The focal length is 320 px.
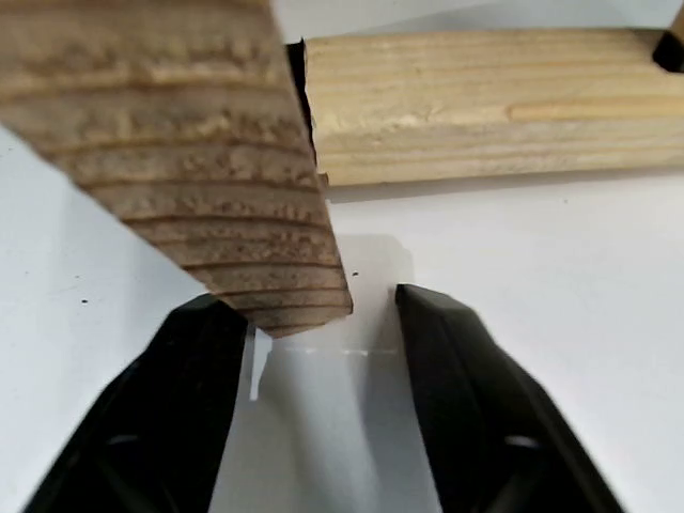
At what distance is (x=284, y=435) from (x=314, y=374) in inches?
0.69

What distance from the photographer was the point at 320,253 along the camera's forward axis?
0.065 m

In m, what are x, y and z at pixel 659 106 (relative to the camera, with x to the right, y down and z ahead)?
(0.095, -0.049, 0.093)

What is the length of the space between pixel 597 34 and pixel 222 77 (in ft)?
0.410

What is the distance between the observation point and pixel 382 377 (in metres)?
0.092

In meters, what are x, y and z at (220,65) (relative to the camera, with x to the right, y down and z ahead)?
(-0.013, -0.025, 0.038)

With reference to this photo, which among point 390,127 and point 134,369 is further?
point 390,127

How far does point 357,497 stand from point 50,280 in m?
0.118

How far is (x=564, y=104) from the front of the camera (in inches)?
3.64

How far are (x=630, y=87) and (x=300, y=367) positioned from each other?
0.417 ft

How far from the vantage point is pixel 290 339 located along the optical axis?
0.098 metres

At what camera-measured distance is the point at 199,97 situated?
0.133 ft

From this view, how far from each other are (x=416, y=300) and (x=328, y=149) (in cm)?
5.0

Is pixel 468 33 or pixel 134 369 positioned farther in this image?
pixel 468 33

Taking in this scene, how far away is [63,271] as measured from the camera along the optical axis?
11.0 cm

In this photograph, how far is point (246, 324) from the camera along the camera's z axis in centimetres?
8.1

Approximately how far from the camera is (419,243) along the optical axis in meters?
0.109

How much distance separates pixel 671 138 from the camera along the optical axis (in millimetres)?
100

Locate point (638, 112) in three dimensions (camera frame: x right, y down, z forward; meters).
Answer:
(0.087, -0.047, 0.093)

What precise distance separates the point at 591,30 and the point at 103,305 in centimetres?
17.8

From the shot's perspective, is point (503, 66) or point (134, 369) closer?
point (134, 369)
